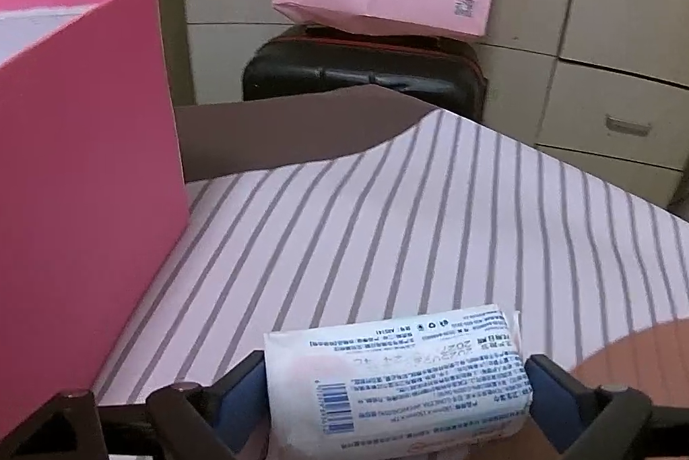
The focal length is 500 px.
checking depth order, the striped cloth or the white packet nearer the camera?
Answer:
the white packet
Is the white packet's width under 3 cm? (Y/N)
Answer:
N
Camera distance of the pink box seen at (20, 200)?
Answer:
10.1 cm
